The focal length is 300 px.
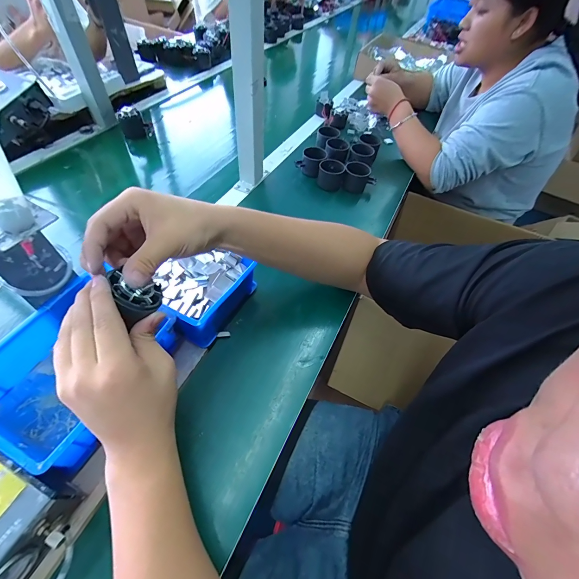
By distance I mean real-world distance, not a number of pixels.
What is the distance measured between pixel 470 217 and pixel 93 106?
38.87 inches

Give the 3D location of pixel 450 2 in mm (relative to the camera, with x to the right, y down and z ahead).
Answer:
(809, -1442, 1505)

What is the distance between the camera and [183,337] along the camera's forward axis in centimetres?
42.8

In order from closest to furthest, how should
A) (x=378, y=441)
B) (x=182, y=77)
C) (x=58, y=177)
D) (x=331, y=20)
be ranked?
(x=378, y=441), (x=58, y=177), (x=182, y=77), (x=331, y=20)

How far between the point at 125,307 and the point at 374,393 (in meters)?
0.491

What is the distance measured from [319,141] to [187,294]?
1.663 feet

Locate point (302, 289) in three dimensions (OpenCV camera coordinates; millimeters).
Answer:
(22, 0, 509)

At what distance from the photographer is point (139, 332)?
0.283 metres

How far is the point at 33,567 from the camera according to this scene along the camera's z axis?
273 millimetres

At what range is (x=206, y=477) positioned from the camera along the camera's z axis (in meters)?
0.334

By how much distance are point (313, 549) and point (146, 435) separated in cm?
30.8

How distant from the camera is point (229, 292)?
422 millimetres

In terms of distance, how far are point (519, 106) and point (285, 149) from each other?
0.494 m

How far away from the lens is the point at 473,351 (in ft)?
0.916

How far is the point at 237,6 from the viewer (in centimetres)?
43.4

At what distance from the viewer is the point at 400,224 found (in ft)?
2.849

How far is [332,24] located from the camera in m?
1.717

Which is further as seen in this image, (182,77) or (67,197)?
(182,77)

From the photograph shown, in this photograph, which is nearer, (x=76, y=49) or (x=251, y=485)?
(x=251, y=485)

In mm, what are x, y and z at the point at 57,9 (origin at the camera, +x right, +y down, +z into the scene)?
(-447, -540, 577)

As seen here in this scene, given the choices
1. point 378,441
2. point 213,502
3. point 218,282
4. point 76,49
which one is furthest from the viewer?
point 76,49

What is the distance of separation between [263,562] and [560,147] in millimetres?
1001
